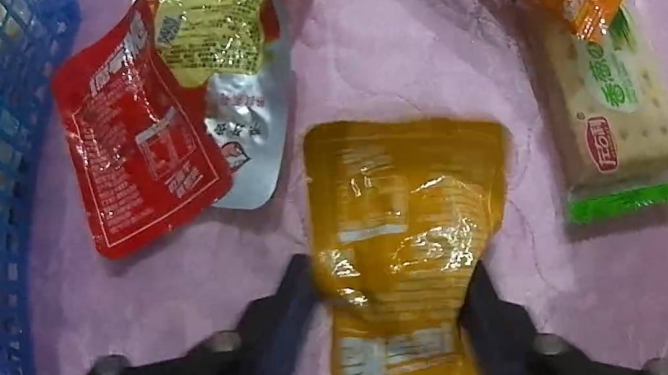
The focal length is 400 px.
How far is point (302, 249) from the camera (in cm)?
11.8
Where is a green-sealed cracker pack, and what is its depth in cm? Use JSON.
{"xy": [612, 104], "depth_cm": 12.1}
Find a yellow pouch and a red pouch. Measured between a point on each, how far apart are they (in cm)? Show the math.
Yellow pouch: pixel (405, 207), depth ~ 10.9 cm
Red pouch: pixel (137, 143), depth ~ 11.8 cm
Offset across the image ~ 9.3 cm
Depth offset = 11.8 - 10.9 = 0.9 cm
Total distance = sqrt(offset across the image**2 + depth offset**2) = sqrt(9.3**2 + 0.9**2) = 9.3 cm
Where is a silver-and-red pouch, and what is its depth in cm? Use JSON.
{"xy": [222, 12], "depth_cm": 12.9}
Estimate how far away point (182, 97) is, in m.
0.121
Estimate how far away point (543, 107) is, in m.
0.132
